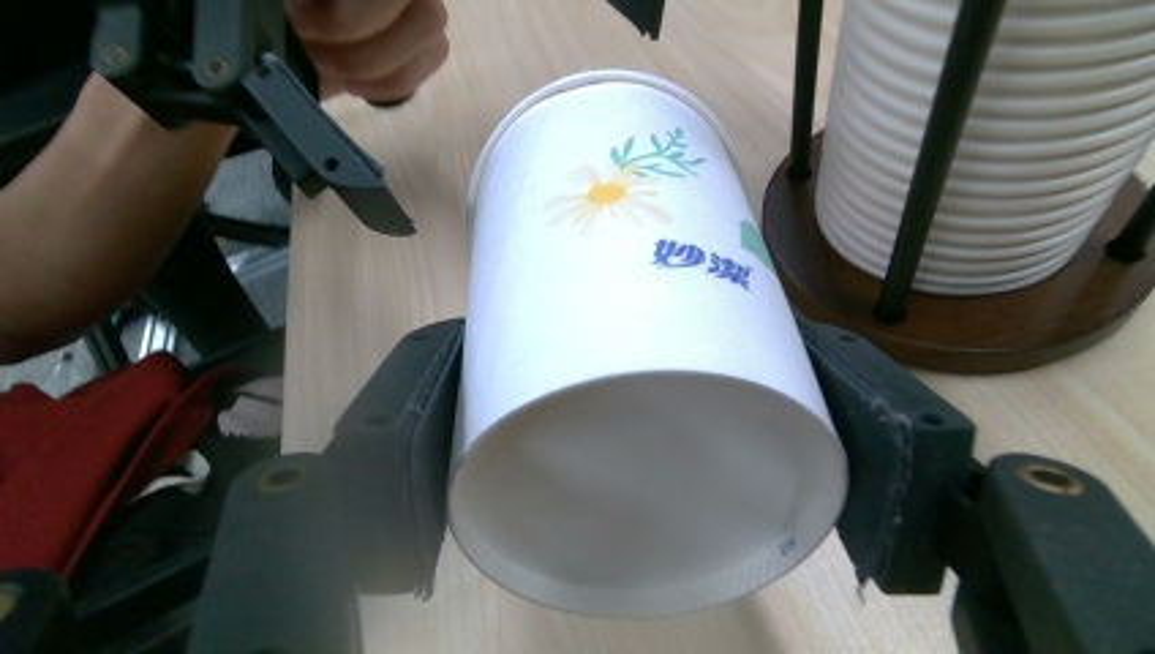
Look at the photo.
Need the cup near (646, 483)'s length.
8.4 centimetres.
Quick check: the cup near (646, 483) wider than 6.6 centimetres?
Nope.
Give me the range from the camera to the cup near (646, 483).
6.8 centimetres.
